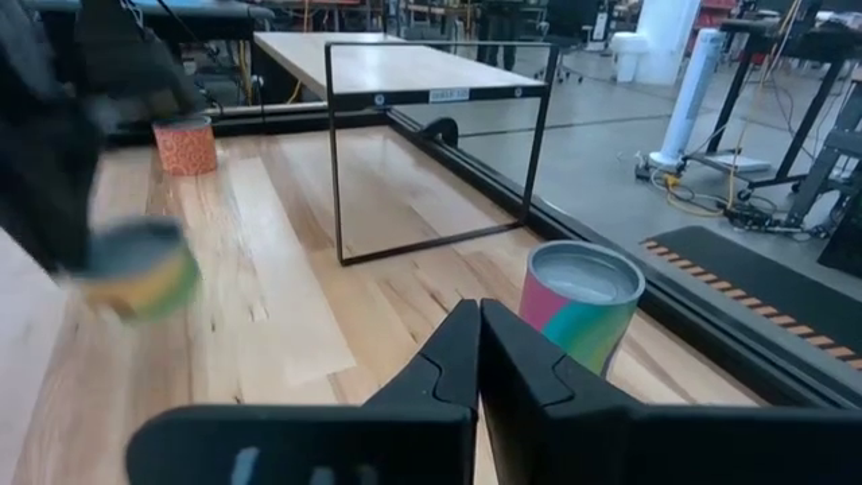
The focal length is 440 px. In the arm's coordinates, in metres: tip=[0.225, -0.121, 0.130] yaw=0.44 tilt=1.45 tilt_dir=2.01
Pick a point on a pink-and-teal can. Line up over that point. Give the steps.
Pink-and-teal can: pixel (581, 303)
Going straight down, the gripper lands: below the picture
Gap right in the picture ≈ 0.064 m
Gap up in the picture ≈ 0.095 m
Picture right, in the arm's axes = (cos(yaw), sin(yaw)) = (cos(0.44), sin(0.44)) = (0.905, 0.426)
Picture up, in the arm's axes = (-sin(yaw), cos(yaw)) = (-0.426, 0.905)
Move = gap right · picture right + gap up · picture up = 0.064 · (0.905, 0.426) + 0.095 · (-0.426, 0.905) = (0.017, 0.113) m
Target = tip + move = (0.225, -0.121) + (0.017, 0.113) = (0.242, -0.008) m
Length of the move = √(0.017² + 0.113²) = 0.114 m
Lined up before the move (within 0.02 m)? 0.114 ≥ 0.02, so no
